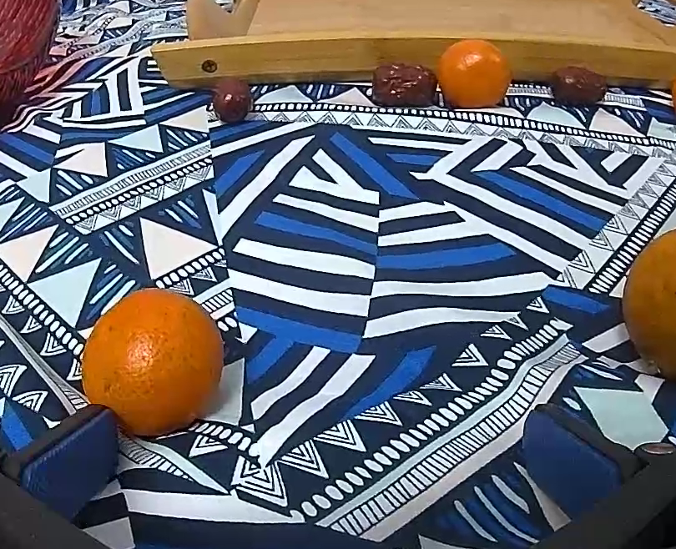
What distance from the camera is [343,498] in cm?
13.5

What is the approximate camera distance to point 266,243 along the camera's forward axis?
22.3 centimetres

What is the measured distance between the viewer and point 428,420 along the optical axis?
0.513ft

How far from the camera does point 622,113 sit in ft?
0.975

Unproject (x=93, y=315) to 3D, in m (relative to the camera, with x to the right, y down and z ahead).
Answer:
(-0.083, 0.014, 0.201)

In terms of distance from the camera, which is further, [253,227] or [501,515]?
[253,227]

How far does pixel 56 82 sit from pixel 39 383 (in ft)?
0.939

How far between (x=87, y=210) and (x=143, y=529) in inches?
6.16

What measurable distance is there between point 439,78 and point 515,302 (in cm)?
14.0

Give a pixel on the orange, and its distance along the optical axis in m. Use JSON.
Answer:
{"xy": [153, 360], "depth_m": 0.147}

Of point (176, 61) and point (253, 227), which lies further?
point (176, 61)

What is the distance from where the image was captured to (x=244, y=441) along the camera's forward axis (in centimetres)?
15.0

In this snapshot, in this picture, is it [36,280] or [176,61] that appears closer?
[36,280]

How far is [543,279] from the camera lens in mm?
205

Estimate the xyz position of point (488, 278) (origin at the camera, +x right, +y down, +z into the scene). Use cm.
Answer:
(5.1, 0.1, 20.6)

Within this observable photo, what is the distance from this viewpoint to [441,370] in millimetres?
175

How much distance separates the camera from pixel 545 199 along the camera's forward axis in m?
0.238

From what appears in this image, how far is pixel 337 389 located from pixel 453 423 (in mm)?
35
